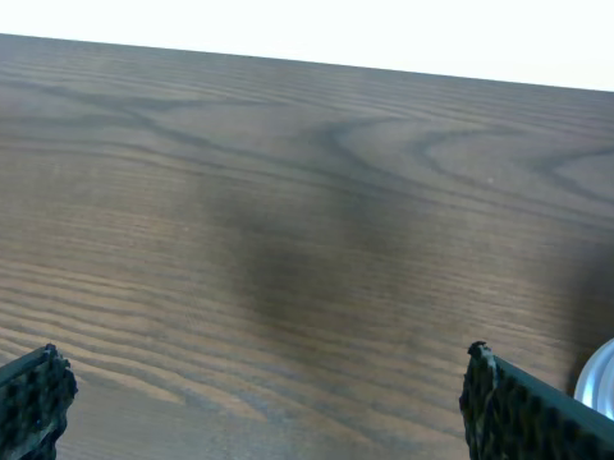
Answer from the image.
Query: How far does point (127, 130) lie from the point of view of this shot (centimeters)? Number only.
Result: 39.5
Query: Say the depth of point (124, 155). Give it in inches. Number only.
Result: 15.0
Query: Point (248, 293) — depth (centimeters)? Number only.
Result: 32.4
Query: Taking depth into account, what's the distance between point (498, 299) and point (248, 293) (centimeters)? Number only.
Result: 19.1
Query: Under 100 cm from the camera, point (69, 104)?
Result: Yep
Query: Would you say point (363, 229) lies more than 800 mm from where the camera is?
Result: Nope
